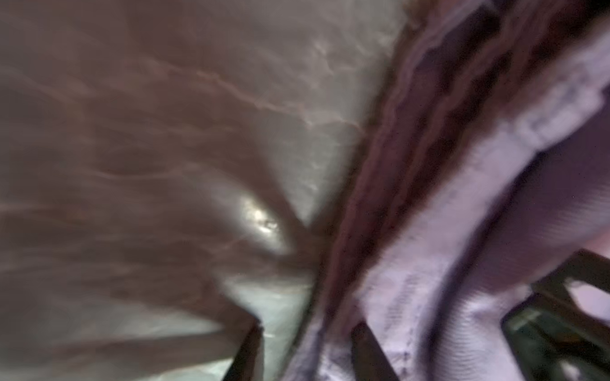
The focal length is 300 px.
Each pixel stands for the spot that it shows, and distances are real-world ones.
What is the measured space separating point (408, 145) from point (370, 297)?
43 millimetres

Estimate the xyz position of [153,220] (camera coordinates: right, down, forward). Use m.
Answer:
(-0.032, 0.006, 0.065)

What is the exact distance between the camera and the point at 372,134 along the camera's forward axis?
80mm

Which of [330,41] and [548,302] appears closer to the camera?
[330,41]

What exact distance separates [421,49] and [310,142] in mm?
34

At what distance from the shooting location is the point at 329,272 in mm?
96

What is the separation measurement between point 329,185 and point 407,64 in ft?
0.114

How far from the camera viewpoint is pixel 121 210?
6.2 cm

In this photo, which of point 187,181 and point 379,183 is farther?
point 379,183

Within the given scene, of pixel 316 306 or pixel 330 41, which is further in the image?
pixel 316 306

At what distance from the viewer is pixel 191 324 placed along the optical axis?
0.084 metres

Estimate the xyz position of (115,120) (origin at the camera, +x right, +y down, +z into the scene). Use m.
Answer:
(-0.033, -0.012, 0.053)

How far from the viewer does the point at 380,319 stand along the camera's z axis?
9.8 cm

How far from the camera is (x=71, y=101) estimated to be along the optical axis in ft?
0.162

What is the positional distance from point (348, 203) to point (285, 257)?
0.075 ft

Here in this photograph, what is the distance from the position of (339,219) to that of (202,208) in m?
0.039

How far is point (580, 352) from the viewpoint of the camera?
81 mm

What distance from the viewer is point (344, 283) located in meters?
0.096

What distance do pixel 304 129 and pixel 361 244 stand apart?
0.039 metres

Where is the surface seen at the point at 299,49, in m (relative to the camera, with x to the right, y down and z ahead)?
(-0.001, -0.027, 0.061)

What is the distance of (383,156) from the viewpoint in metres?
0.083
